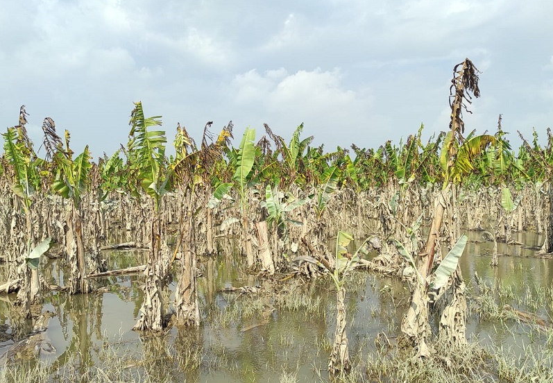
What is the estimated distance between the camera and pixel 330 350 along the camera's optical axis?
6.36m

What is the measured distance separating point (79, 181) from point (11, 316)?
327 cm

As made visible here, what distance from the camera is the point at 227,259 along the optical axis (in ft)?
46.1

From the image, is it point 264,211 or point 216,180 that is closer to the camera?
point 264,211

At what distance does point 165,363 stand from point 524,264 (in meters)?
11.6

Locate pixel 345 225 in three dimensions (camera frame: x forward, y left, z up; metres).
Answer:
(17.24, -2.92, -1.46)

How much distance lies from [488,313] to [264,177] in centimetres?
856

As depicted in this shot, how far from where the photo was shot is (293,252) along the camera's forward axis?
1231 centimetres

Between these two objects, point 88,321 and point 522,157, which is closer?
point 88,321

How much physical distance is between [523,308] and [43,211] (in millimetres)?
13847

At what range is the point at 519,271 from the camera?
11.8 meters

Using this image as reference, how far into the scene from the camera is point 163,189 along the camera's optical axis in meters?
7.61

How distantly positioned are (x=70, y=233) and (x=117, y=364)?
5220 millimetres

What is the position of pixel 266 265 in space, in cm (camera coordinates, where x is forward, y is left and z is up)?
(1152, 32, -216)

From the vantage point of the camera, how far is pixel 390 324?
298 inches

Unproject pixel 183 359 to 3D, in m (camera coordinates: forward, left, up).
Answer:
(6.00, 1.44, -2.60)

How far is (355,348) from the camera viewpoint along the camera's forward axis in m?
6.49

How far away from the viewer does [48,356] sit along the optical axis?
617 cm

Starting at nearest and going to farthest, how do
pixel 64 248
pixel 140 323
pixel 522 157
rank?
pixel 140 323, pixel 64 248, pixel 522 157

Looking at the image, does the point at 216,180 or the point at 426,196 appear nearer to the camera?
the point at 426,196

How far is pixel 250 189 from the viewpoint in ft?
41.4

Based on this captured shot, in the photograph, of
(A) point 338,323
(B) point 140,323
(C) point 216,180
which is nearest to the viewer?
(A) point 338,323

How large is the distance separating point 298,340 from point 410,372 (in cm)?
220
